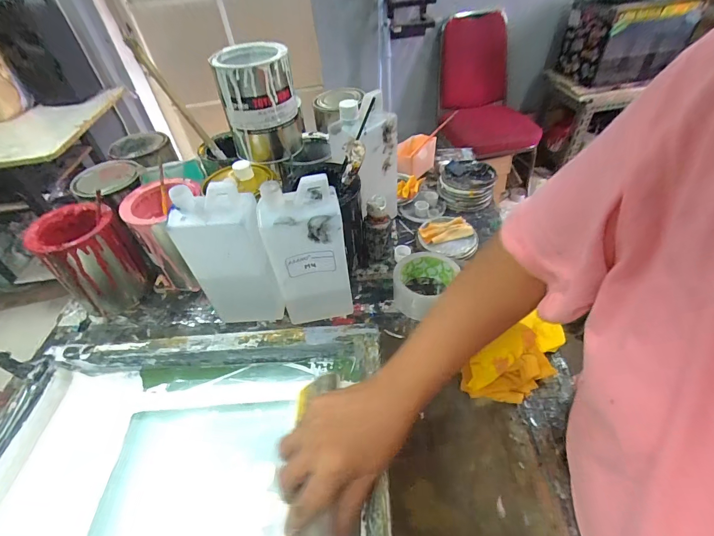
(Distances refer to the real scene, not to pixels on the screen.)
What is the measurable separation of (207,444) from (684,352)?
0.453m

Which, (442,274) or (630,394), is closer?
(630,394)

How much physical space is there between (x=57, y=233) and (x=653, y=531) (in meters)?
0.722

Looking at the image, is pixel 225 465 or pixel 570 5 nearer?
pixel 225 465

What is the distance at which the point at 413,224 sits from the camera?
68.0cm

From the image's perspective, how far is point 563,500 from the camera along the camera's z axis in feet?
1.183

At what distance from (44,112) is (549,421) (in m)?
2.056

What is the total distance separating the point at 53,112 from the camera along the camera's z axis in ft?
5.012

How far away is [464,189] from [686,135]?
0.483m

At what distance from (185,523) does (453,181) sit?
650 mm

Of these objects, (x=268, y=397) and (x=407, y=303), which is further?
(x=407, y=303)

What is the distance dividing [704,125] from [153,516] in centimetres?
55.1

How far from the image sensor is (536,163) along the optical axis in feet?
6.497

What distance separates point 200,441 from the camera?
0.426m

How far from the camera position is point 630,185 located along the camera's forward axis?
22.8 cm

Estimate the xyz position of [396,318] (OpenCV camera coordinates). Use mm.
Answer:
(58, 74, 529)

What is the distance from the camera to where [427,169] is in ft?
2.675

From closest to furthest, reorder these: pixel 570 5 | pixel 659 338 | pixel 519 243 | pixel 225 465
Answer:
pixel 659 338 → pixel 519 243 → pixel 225 465 → pixel 570 5

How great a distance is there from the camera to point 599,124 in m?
1.872

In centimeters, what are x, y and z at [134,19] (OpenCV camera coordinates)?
(-100.5, -111.9, 162.6)

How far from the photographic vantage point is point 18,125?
1449 mm

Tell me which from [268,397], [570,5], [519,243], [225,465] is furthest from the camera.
[570,5]

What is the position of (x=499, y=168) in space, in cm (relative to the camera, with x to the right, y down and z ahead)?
(74.3, -51.7, 188.0)
